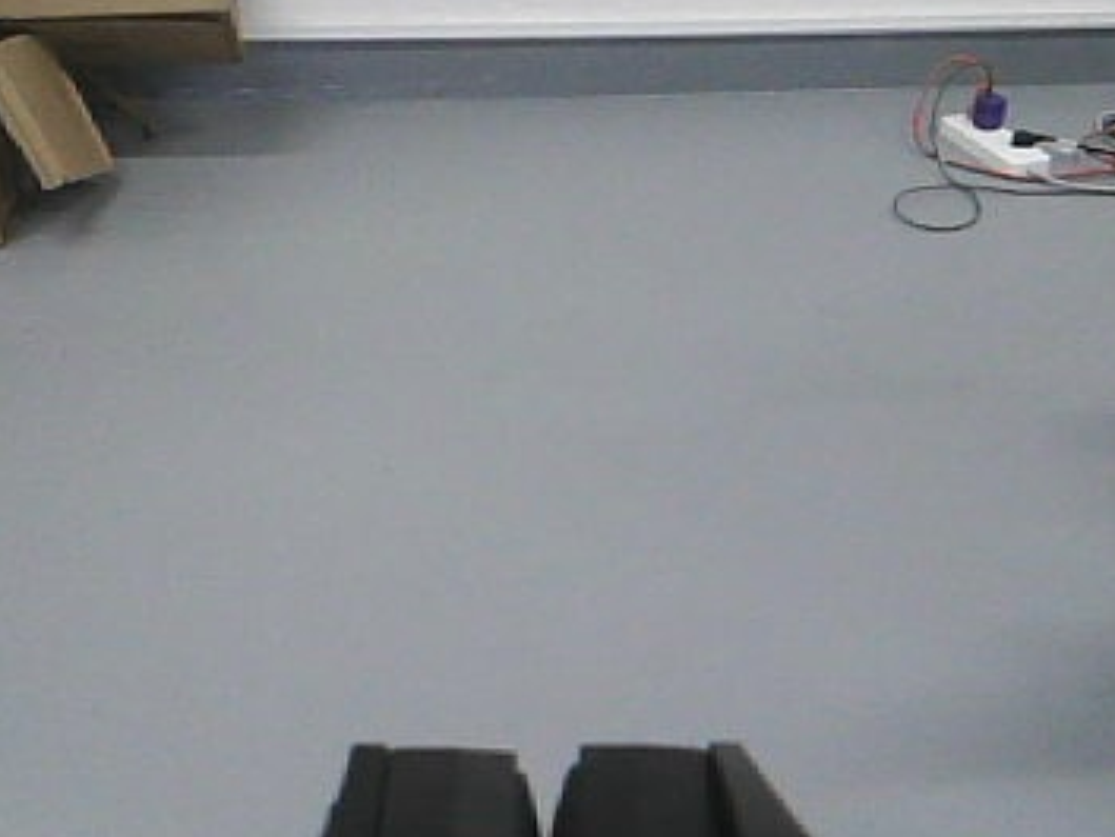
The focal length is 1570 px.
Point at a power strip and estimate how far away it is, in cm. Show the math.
Pixel: (971, 146)
Endpoints: (940, 134), (1047, 161)
Apparent size = √((1047 - 940)² + (161 - 134)²) = 110 px
Real size ≈ 17.9 cm
Distance = focal length · real size / apparent size = 1570 · 17.9 / 110 = 255.5 cm
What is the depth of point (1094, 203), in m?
2.446
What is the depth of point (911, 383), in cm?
197.4
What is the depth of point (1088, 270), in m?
2.246
